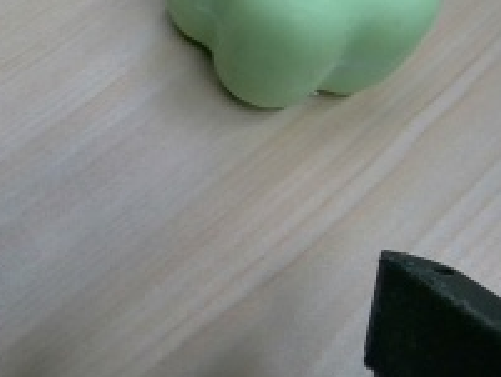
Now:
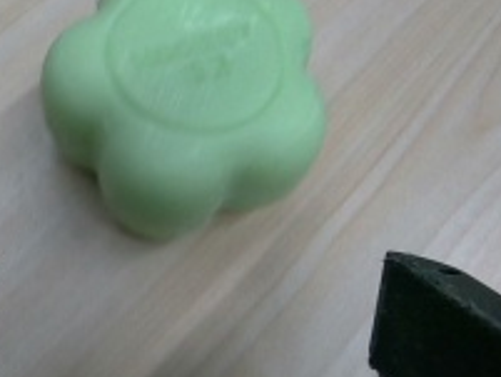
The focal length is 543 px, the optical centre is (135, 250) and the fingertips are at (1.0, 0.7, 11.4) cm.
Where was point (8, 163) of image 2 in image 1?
[120, 32]
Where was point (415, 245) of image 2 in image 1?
[481, 163]
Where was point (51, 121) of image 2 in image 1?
out of view
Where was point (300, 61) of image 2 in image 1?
out of view
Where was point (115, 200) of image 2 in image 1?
[233, 58]
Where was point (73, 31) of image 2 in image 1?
out of view
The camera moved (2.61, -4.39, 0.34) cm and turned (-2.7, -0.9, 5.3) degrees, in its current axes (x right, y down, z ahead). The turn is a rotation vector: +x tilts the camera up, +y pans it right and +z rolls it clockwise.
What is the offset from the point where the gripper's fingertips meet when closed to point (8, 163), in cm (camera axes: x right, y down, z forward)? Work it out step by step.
Same point in image 1: (120, 32)
Lens distortion: small
With the camera's turn undone = (120, 32) rotated by (2.7, 0.9, -5.3) degrees = (107, 4)
Parallax in y = 4 - 163 = -159 px
Pixels from centre = 4 - 250 = -246 px
Depth = (focal length * move down - pixels from centre * move ahead) / parallax = (543 * (-4.39) - (-246) * 0.34) / (-159) = (-2383.77 - (-83.64)) / (-159) = -2300.13 / (-159) = 14.5 cm
Right of the camera = (x - centre x) * depth / focal length = (8 - 135) * 14.5 / 543 = -3.4 cm
Down from the camera = (y - centre y) * depth / focal length = (163 - 250) * 14.5 / 543 = -2.3 cm
From the fingertips = (right, down, depth) - fingertips = (-3.4, -2.3, 14.5) - (1.0, 0.7, 11.4) = (-4.4, -3.0, 3.1) cm
Would closing now pinch that exact spot? no
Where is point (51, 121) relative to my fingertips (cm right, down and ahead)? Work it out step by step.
Same point in image 1: out of view, so can't triangulate
Depth by eye ~ 12.3 cm
Right of the camera = (x - centre x) * depth / focal length = (51 - 135) * 12.3 / 543 = -1.9 cm
Down from the camera = (y - centre y) * depth / focal length = (121 - 250) * 12.3 / 543 = -2.9 cm
From the fingertips = (right, down, depth) - fingertips = (-1.9, -2.9, 12.3) - (1.0, 0.7, 11.4) = (-2.9, -3.6, 0.9) cm
Would closing now pinch that exact spot? no
